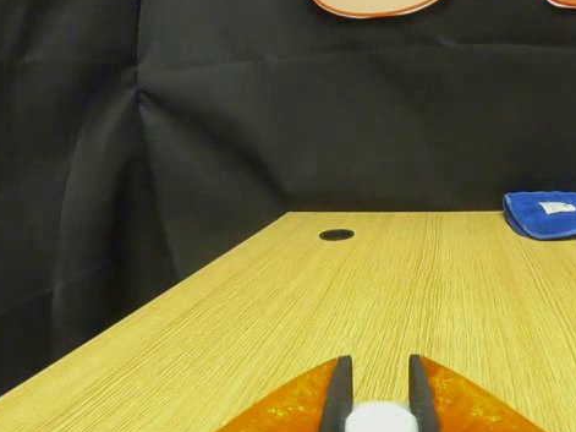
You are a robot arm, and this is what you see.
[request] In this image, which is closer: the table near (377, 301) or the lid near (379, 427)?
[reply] The lid
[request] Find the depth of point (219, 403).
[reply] Roughly 238 mm
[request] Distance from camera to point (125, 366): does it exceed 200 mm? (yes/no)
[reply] Yes
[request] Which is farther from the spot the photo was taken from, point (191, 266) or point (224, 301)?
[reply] Point (191, 266)
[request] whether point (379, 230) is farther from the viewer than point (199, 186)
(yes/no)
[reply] No
